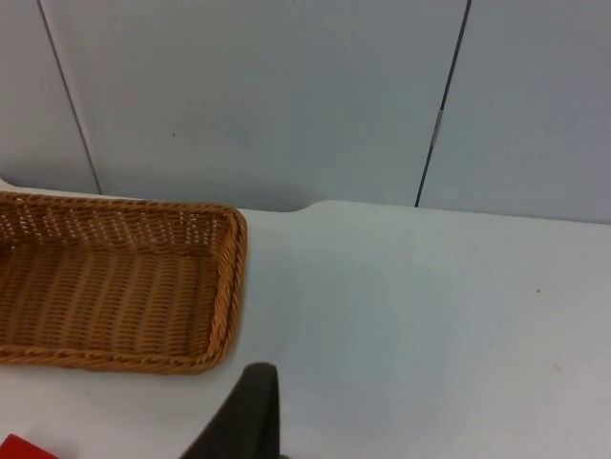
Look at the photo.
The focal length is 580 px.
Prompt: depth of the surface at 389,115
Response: 618 mm

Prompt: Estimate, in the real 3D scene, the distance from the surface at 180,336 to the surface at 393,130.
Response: 311 mm

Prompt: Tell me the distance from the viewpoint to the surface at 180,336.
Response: 569 mm

